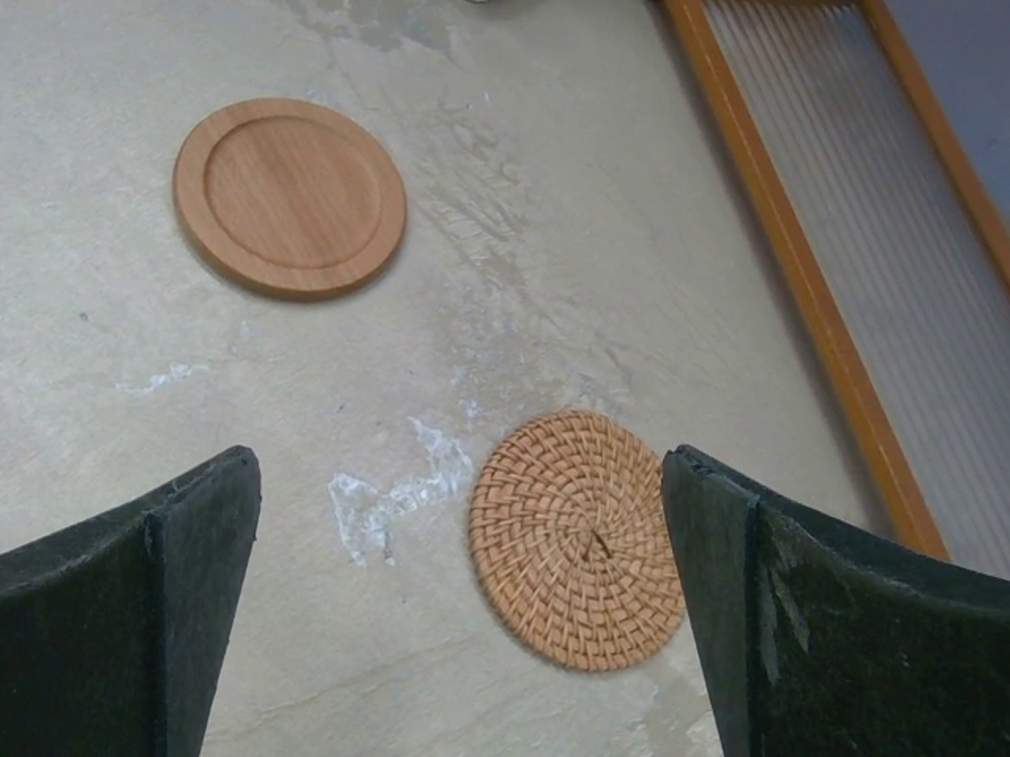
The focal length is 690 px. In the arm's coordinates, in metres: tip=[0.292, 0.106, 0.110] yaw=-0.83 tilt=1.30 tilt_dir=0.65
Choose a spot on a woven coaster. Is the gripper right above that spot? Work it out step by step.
Woven coaster: pixel (568, 532)
Going straight down, the gripper lands at: (367, 540)
Gap right in the picture: about 0.076 m
Gap up in the picture: about 0.006 m
Picture right, in the arm's axes = (cos(yaw), sin(yaw)) = (cos(-0.83), sin(-0.83)) = (0.675, -0.738)
Picture up, in the arm's axes = (-sin(yaw), cos(yaw)) = (0.738, 0.675)
Move = gap right * picture right + gap up * picture up = 0.076 * (0.675, -0.738) + 0.006 * (0.738, 0.675) = (0.056, -0.052) m
New position = tip + move = (0.292, 0.106) + (0.056, -0.052) = (0.348, 0.054) m
Length of the move = sqrt(0.056^2 + (-0.052)^2) = 0.076 m
Lined up (within 0.02 m)? 0.076 >= 0.02, so no
